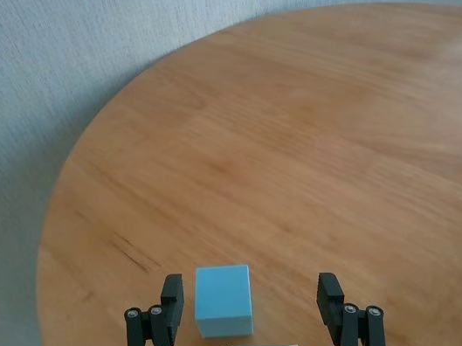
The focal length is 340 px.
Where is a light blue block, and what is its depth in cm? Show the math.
Pixel: (222, 295)
Edges: (220, 267), (225, 336)
Size in pixels = sqrt((225 - 220)^2 + (336 - 267)^2) = 69 px
Actual size ≈ 3.9 cm
Distance from the camera = focal length * actual size / size in pixels = 340 * 3.9 / 69 = 19.2 cm
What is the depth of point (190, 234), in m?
0.25
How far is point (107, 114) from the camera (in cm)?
35.8
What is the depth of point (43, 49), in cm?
34.8
